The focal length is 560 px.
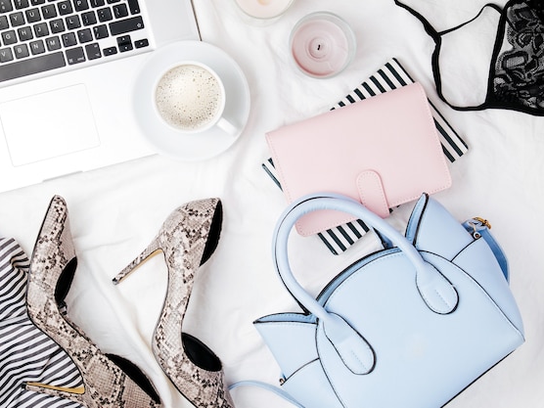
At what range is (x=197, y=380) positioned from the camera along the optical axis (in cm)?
71

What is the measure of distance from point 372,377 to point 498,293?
7.2 inches

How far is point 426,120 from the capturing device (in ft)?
2.33

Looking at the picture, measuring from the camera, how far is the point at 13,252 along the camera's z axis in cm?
74

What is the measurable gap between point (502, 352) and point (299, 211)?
30 centimetres

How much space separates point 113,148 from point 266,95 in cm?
21

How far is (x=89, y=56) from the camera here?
0.69 meters

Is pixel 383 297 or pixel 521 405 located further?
pixel 521 405

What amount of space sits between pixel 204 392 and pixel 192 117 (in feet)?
1.16

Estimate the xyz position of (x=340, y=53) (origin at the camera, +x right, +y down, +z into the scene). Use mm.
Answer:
(94, -205, 753)

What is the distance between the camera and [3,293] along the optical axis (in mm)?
731

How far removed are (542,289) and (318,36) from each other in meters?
0.47

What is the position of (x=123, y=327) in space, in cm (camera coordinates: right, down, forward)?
(-20, 17, 76)

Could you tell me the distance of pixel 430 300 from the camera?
0.65 m

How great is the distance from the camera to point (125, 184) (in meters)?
0.75

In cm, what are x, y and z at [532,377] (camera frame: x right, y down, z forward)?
(37, 24, 78)

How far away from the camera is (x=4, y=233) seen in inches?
29.8

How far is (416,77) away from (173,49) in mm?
328

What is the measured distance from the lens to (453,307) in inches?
25.6
